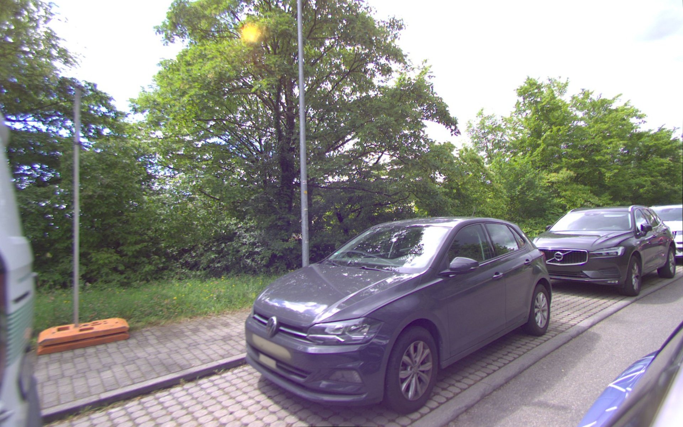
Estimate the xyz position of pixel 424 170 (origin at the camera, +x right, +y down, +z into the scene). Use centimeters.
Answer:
(244, -102, 980)

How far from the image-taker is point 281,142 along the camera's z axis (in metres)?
9.92

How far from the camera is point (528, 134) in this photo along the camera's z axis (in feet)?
71.1

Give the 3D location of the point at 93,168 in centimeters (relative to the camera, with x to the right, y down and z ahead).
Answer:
(-549, -89, 794)

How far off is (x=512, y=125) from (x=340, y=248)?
23647mm

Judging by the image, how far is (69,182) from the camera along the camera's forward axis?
25.5ft

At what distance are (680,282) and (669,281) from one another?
0.24 m

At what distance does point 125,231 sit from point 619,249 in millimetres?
10672

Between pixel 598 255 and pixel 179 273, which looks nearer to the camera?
pixel 598 255

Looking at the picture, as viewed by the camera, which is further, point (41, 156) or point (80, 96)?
point (41, 156)

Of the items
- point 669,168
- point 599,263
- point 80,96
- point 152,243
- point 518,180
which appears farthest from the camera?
point 669,168

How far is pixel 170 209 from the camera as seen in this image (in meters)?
9.21

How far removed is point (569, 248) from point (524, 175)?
1328cm

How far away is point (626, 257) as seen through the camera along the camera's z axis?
20.1 feet

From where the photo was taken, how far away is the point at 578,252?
259 inches

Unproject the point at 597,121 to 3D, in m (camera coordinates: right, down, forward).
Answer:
(15.57, -5.07, 21.08)

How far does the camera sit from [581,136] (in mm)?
19843

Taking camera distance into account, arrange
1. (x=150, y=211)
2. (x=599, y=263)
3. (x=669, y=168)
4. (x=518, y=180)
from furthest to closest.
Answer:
(x=669, y=168), (x=518, y=180), (x=150, y=211), (x=599, y=263)

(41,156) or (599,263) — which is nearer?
(599,263)

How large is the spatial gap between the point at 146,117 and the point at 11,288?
16.1ft

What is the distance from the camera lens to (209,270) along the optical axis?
11080mm

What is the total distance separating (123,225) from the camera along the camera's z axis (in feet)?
32.2

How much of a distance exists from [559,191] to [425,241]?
17.7 metres
